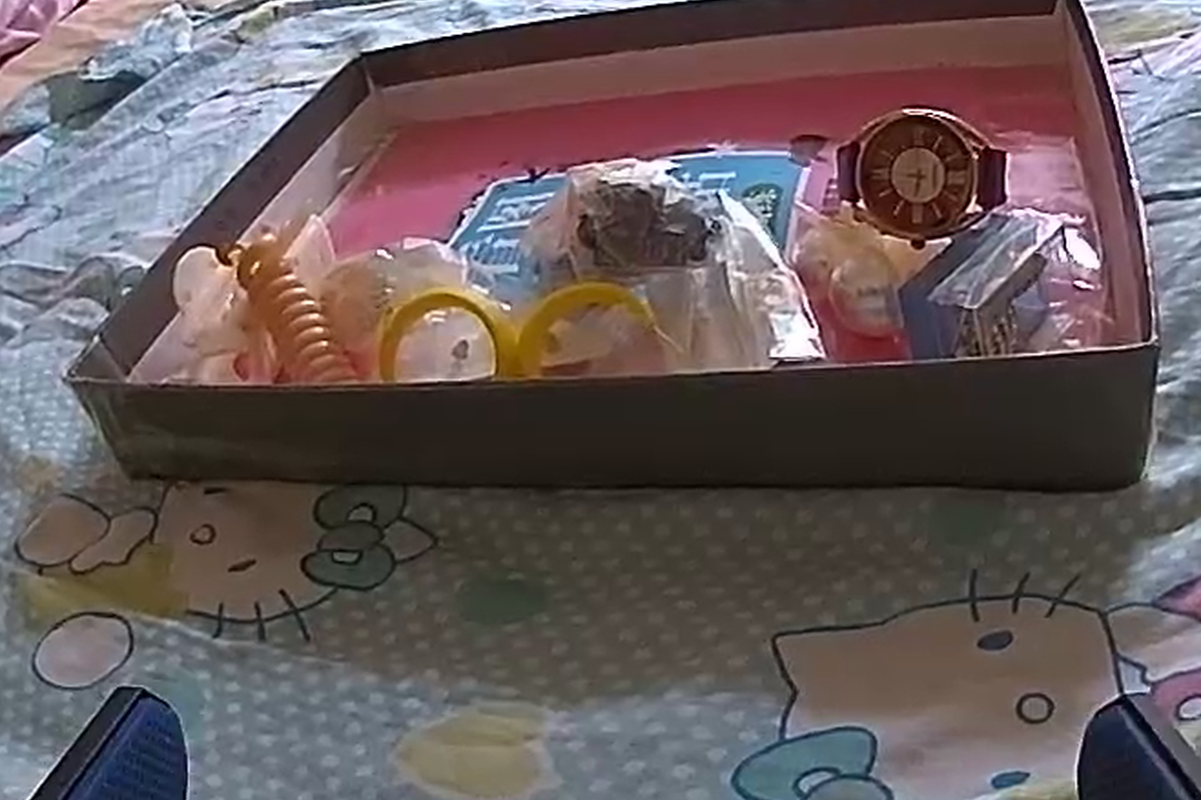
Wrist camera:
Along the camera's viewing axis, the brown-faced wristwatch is 28 cm out.
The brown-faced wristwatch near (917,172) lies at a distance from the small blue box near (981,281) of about 4 cm.
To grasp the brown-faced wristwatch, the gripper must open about 4 cm.
